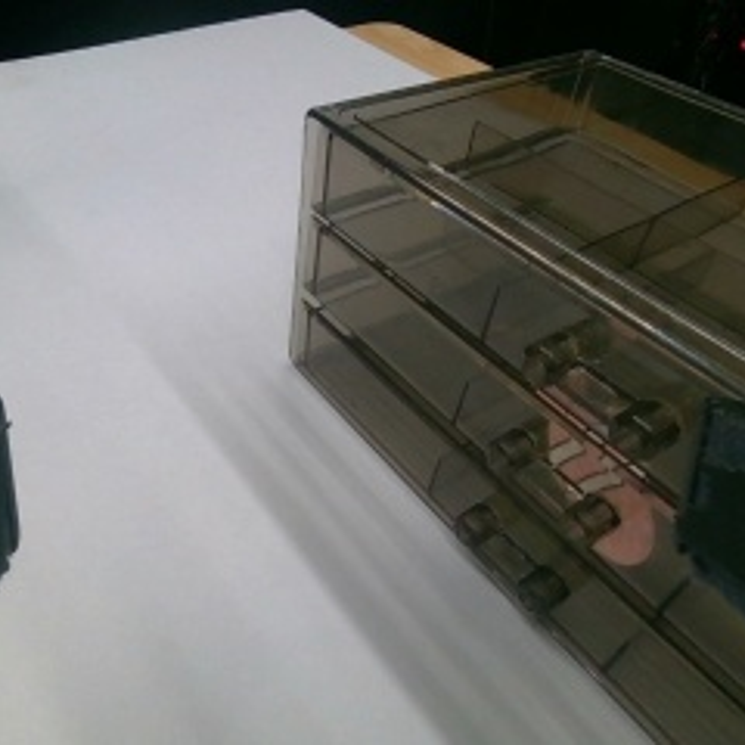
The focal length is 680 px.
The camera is 18.8 centimetres above the table.
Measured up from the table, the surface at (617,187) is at 7.0 centimetres.
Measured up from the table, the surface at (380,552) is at 0.0 centimetres.
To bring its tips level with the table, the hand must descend 10.7 centimetres.
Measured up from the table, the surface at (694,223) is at 8.1 centimetres.
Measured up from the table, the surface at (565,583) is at 2.5 centimetres.
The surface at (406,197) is 9.7 centimetres above the table.
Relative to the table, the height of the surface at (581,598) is 2.5 centimetres.
